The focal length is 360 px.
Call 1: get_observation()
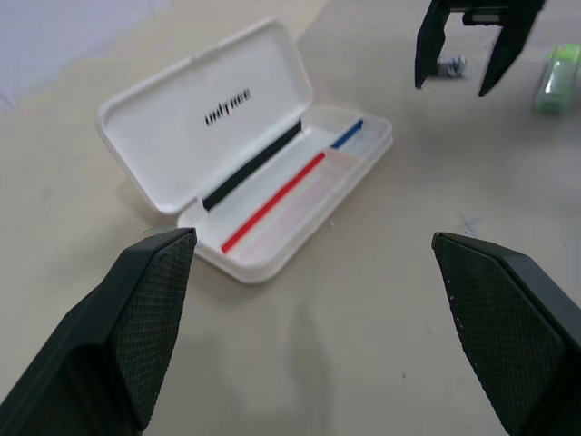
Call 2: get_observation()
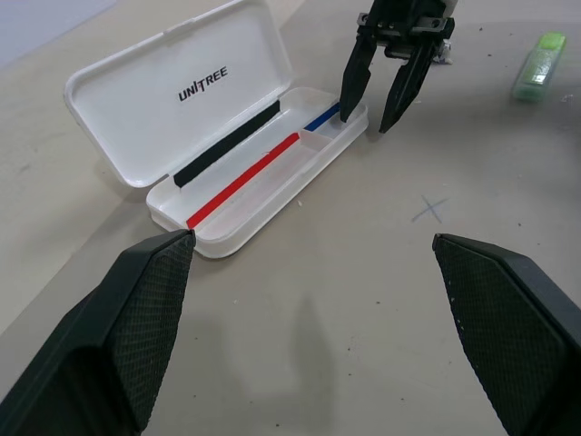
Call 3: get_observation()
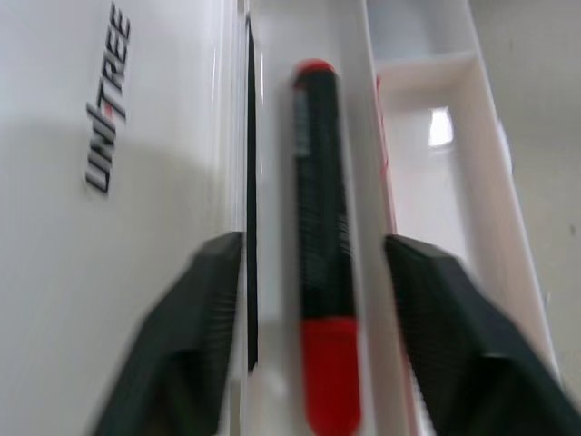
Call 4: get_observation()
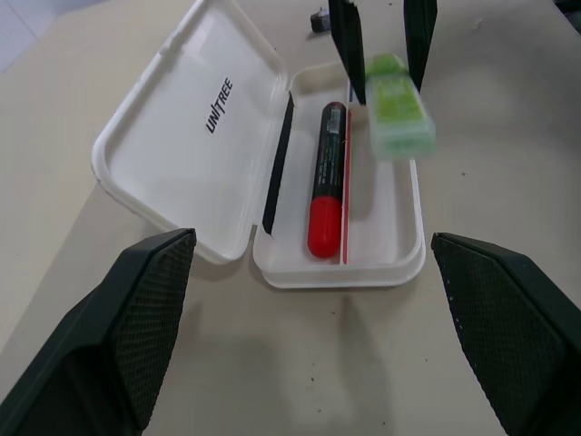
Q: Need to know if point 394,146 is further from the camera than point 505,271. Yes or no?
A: yes
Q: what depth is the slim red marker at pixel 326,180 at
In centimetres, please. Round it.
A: around 20 centimetres
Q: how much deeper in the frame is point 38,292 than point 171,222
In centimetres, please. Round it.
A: around 8 centimetres
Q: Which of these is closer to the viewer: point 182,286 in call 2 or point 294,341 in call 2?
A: point 182,286 in call 2
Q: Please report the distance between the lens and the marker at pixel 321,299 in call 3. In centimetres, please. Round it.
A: around 11 centimetres
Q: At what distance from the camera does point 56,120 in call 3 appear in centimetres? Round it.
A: around 9 centimetres
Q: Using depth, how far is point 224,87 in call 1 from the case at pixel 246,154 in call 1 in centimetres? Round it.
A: around 5 centimetres
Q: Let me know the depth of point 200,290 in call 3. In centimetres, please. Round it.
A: around 7 centimetres
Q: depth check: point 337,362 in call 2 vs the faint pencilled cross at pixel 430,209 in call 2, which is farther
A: the faint pencilled cross at pixel 430,209 in call 2
